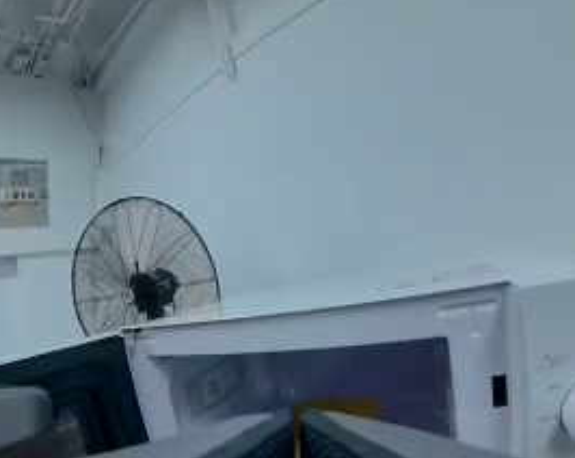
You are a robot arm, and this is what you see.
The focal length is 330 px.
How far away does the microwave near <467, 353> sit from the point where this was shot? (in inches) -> about 7.6 in
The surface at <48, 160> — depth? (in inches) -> about 99.8 in
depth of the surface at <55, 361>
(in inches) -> about 9.3 in
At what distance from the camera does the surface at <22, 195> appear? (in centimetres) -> about 233.3 cm
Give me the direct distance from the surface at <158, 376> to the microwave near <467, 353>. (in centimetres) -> about 29.3 cm
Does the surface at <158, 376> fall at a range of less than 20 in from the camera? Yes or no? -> yes
